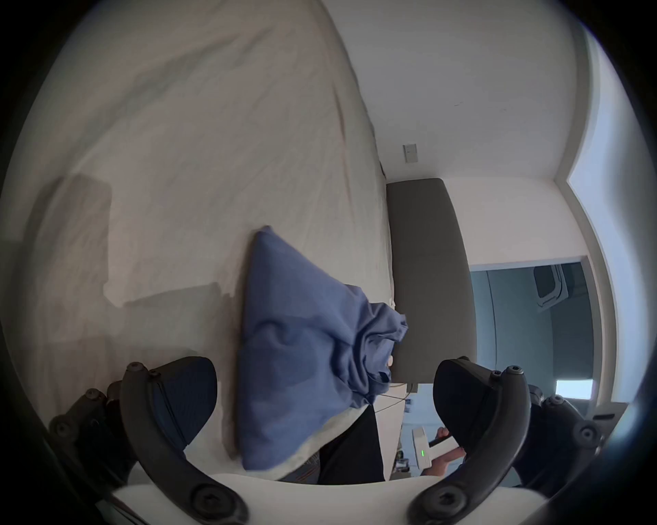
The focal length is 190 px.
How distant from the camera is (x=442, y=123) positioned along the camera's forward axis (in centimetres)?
97.1

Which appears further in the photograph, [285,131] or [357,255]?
[357,255]

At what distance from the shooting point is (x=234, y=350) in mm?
103

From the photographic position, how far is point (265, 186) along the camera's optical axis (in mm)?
137

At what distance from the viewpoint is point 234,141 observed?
4.15 inches

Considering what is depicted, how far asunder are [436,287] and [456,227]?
1.533 feet

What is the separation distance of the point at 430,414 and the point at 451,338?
376.0cm

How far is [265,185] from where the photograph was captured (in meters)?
0.137

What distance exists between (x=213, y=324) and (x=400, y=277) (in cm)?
115.3

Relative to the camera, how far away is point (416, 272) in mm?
1100

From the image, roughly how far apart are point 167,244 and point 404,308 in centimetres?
112.3

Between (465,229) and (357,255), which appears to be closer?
(357,255)

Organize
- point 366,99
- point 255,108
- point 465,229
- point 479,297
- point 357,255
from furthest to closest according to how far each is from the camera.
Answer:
point 479,297
point 465,229
point 366,99
point 357,255
point 255,108

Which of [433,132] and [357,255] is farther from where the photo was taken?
[433,132]

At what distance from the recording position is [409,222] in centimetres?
127.7

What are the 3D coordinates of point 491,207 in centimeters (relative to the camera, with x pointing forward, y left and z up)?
(112.6, -126.2, 43.3)

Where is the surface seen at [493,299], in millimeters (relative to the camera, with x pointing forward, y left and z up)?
(3587, -4027, -870)

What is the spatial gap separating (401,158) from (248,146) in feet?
5.075

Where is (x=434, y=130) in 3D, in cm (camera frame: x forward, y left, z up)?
(103.6, -75.2, 95.1)

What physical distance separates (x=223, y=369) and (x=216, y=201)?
0.099 m

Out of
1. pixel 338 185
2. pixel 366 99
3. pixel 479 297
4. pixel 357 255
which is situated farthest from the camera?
pixel 479 297

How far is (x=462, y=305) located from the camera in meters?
0.908

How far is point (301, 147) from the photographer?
0.633 ft
